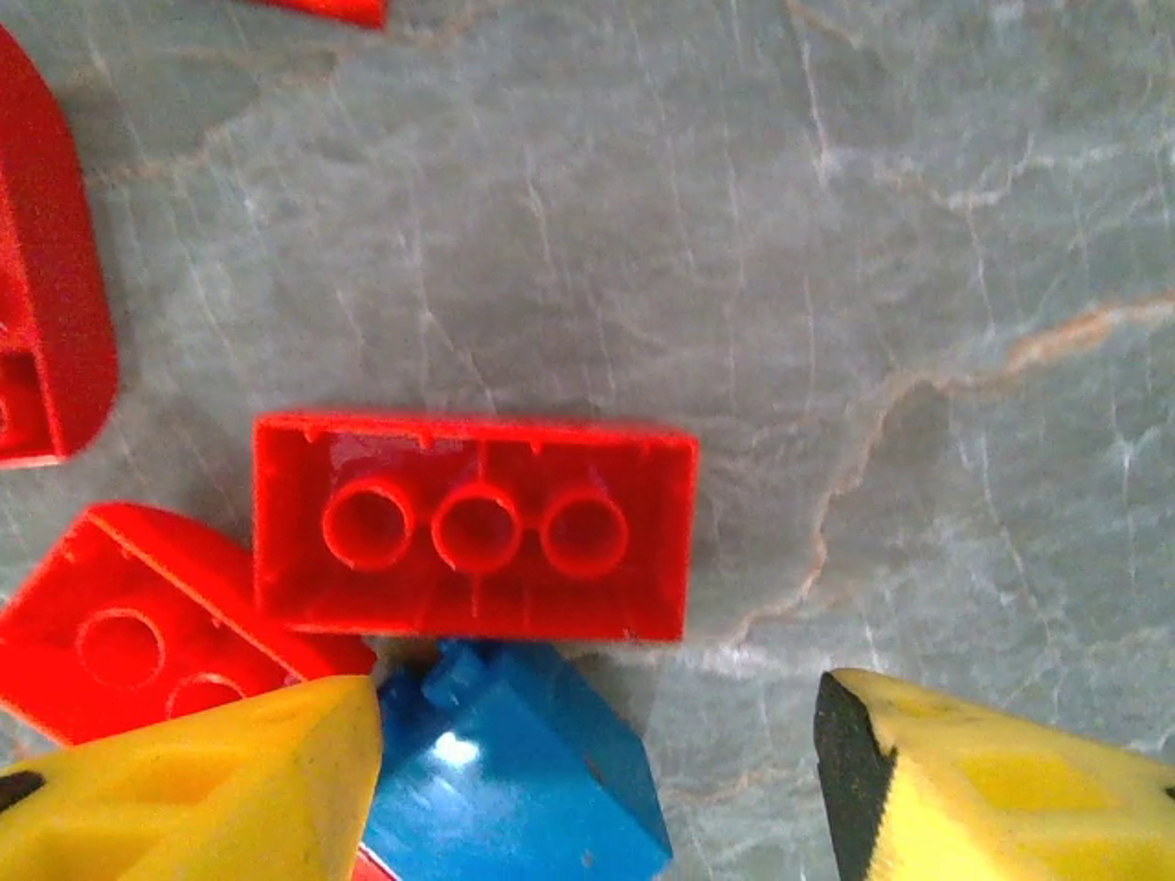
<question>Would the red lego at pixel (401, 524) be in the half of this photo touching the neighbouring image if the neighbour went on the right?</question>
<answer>no</answer>
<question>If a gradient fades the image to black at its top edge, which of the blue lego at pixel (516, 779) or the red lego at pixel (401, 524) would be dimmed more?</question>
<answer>the red lego</answer>
